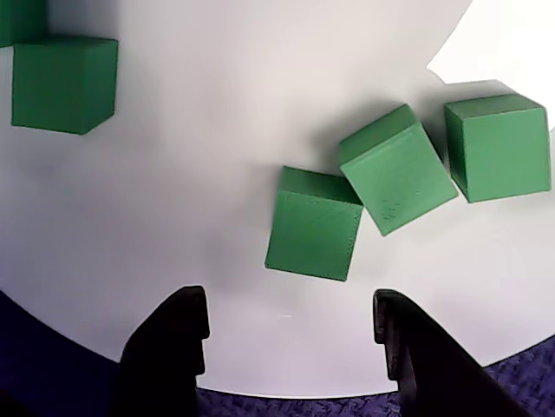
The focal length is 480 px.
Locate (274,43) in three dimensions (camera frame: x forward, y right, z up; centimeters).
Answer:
(11.7, -1.0, 4.2)

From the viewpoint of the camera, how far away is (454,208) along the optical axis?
12.9cm

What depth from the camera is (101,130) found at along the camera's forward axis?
12.4 centimetres

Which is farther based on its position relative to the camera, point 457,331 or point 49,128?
point 457,331

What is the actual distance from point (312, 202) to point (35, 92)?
0.077m

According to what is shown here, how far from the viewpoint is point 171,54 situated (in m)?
0.118

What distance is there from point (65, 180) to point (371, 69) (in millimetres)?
95

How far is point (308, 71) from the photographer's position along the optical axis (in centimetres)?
12.0

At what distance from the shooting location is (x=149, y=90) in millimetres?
121

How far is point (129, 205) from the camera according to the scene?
13.0cm

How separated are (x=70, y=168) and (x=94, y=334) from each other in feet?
0.193

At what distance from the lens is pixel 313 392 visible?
0.147m

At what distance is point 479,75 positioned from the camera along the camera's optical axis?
119mm

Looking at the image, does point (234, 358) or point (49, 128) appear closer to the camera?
point (49, 128)

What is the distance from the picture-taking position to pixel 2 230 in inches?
5.22

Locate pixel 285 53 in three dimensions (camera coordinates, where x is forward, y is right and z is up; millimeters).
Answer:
(118, -7, 39)

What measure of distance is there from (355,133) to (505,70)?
4.7cm

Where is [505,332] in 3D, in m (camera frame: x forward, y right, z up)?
(0.140, 0.064, -0.042)

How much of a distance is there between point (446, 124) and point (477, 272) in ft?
0.151
